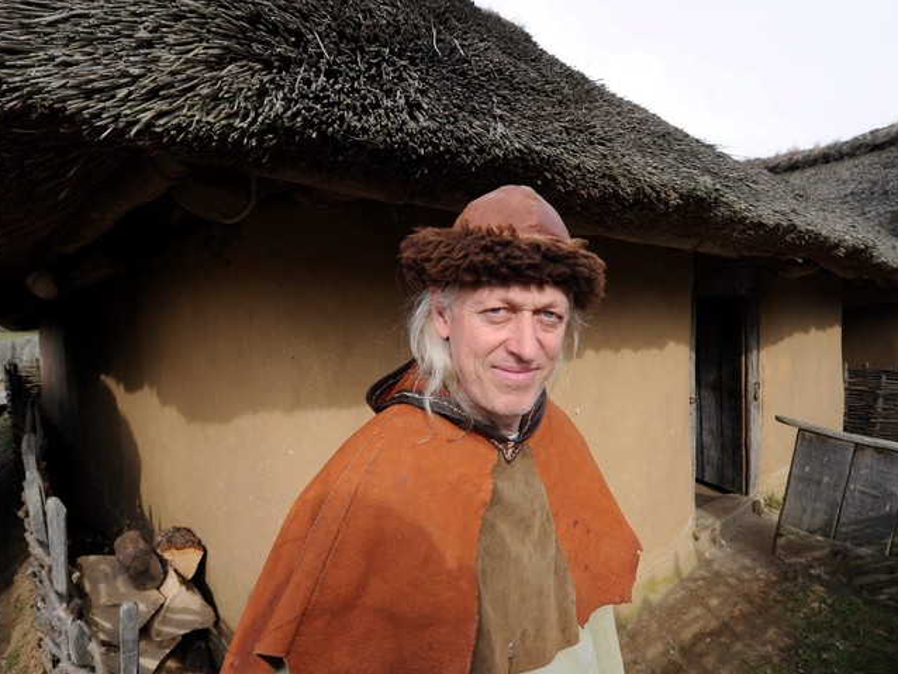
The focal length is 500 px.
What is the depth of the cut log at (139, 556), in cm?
267.2
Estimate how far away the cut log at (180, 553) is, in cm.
274.4
